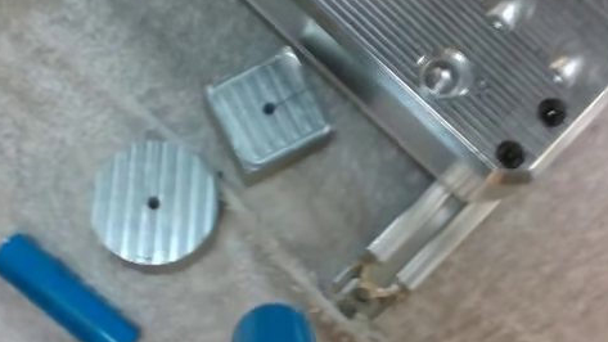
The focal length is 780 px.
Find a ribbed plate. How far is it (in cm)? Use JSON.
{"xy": [154, 212], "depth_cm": 30.2}
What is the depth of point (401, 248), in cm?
30.9
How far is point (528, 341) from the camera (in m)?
0.326
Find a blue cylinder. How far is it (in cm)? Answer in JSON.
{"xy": [37, 274], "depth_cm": 30.9}
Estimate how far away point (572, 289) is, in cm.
33.0
